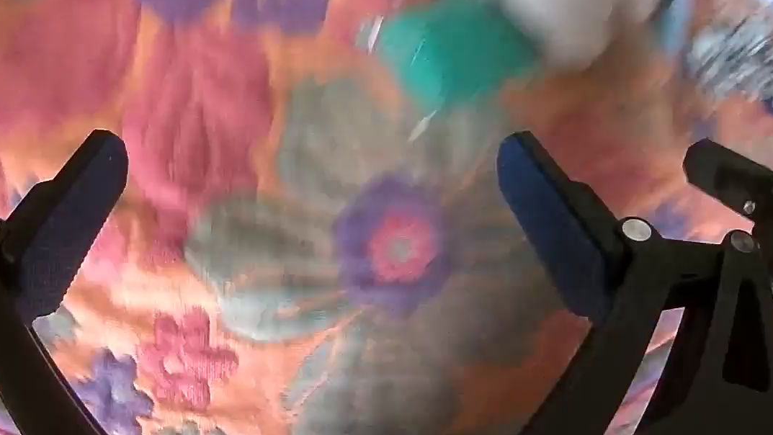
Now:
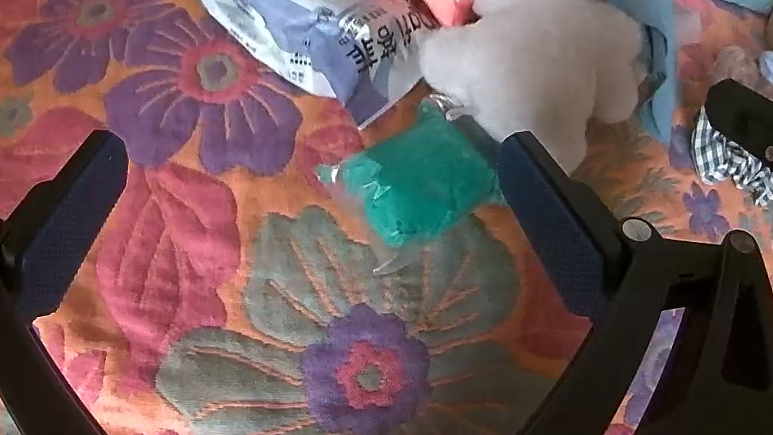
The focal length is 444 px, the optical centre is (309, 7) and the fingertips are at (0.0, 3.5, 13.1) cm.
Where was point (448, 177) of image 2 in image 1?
[478, 54]
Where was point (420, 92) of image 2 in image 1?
out of view
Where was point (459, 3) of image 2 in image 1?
out of view
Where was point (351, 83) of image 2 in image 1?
out of view
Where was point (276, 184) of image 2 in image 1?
[308, 48]
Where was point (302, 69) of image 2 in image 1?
out of view
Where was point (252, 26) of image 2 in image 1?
out of view
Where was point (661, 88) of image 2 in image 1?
[676, 0]
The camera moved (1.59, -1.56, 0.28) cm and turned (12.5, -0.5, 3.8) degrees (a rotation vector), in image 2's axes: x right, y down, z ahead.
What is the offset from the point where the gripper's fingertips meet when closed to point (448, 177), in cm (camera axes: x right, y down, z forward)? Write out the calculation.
Same point in image 1: (478, 54)
Lens distortion: significant, but it mostly cancels in the depth
With the camera's turn undone = (478, 54) rotated by (-12.5, 0.5, -3.8) degrees = (497, 144)
Parallax in x = 497 - 448 = 49 px
Pixels from centre = 497 - 309 = 188 px
Depth = (focal length * move right - pixels from centre * move ahead) / parallax = (444 * 1.59 - 188 * 0.28) / 49 = (705.96 - 52.64) / 49 = 653.32 / 49 = 13.3 cm
Right of the camera ≈ 4.6 cm
Down from the camera ≈ 5.6 cm
Offset = (right, down, depth) - fingertips = (4.6, 5.6, 13.3) - (0.0, 3.5, 13.1) = (4.6, 2.1, 0.2) cm
Would closing now pinch that exact spot? no
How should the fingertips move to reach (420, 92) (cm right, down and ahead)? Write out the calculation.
Same point in image 1: out of view, so can't triangulate
Depth by eye ≈ 19.3 cm
Right of the camera ≈ 5.0 cm
Down from the camera ≈ 3.8 cm
Offset = (right, down, depth) - fingertips = (5.0, 3.8, 19.3) - (0.0, 3.5, 13.1) = (5.0, 0.3, 6.2) cm
Would closing now pinch that exact spot? no
